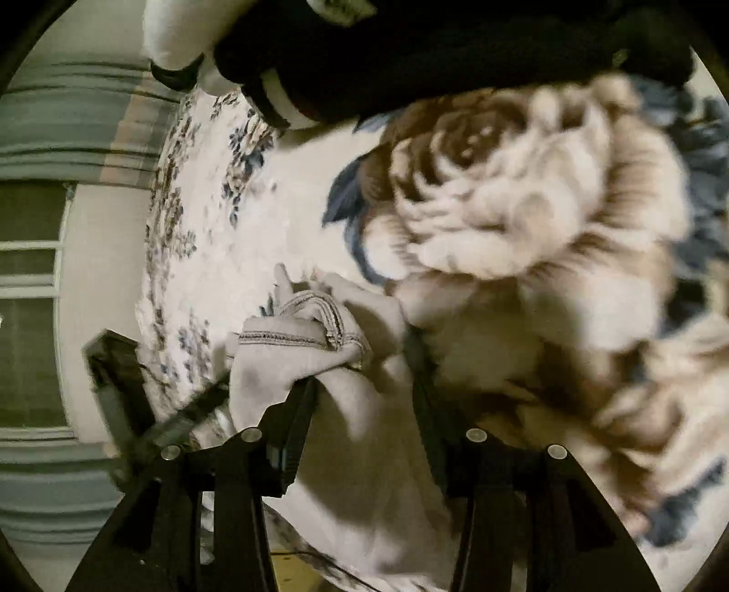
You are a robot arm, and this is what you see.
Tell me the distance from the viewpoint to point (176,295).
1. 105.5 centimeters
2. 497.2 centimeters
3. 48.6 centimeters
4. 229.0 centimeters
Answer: 3
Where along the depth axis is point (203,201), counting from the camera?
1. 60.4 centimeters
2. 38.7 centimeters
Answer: 2
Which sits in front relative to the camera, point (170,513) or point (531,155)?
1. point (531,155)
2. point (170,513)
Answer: 2
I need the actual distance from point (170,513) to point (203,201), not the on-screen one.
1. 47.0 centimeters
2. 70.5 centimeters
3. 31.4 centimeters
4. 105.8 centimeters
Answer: 1
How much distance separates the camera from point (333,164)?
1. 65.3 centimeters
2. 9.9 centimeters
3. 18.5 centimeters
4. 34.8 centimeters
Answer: 3
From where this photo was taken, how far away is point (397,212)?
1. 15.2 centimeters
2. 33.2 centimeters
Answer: 1
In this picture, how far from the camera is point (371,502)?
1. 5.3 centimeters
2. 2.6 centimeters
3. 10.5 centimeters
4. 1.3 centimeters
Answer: 3
